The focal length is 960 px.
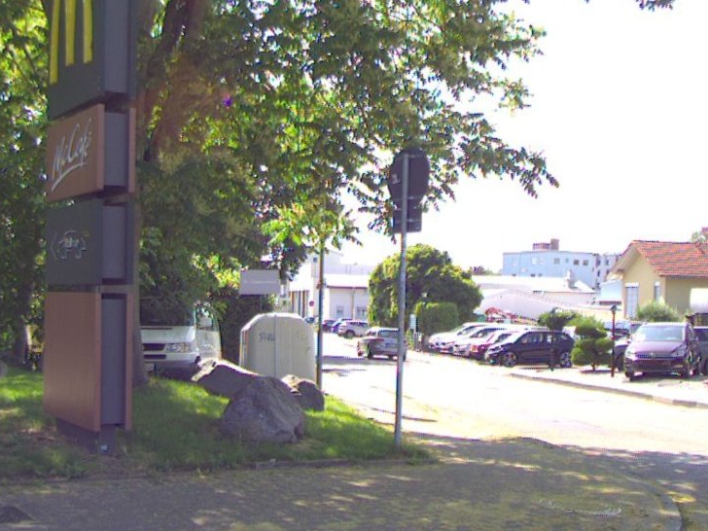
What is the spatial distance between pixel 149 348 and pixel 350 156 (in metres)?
6.63

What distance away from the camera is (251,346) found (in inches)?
741

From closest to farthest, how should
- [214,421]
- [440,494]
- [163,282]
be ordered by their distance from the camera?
1. [440,494]
2. [214,421]
3. [163,282]

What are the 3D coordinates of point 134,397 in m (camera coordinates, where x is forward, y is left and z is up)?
(9.83, 2.30, -1.32)

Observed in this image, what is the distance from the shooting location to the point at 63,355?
312 inches

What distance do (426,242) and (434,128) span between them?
4722 cm

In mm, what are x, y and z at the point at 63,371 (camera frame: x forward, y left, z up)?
(7983, 2481, -868)

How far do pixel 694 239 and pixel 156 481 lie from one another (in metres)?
60.7

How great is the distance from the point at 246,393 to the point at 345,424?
61.3 inches

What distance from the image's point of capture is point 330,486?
7.44m

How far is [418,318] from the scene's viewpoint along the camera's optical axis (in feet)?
188

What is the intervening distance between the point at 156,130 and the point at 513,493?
530 centimetres

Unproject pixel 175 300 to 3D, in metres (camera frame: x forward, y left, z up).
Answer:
(17.84, 3.39, -0.64)

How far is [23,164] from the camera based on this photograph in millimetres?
17761

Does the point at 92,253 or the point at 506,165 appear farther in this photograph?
the point at 506,165

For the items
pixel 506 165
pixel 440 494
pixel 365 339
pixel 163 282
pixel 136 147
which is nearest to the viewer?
pixel 440 494

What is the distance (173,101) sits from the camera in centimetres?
1025

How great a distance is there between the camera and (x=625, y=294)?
64.5 meters

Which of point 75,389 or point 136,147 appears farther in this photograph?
point 136,147

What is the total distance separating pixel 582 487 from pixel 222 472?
9.61 ft

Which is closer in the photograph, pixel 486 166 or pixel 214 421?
pixel 214 421

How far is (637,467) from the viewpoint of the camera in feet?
32.9

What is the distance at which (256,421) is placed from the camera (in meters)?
8.82
